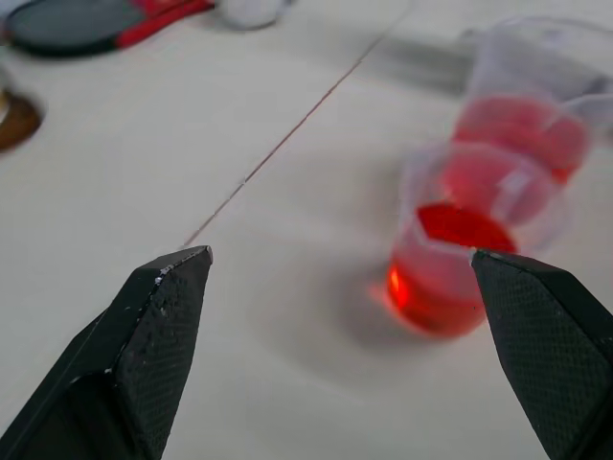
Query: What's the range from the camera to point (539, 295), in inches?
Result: Its depth is about 2.9in.
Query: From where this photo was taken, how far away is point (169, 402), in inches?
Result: Maybe 2.8in.
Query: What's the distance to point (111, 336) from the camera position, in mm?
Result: 60mm.
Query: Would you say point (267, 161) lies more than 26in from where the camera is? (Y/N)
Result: N
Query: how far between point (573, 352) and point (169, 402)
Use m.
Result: My estimate is 0.073m.
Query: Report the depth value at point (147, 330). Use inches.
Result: The camera is 2.5in from point (147, 330).
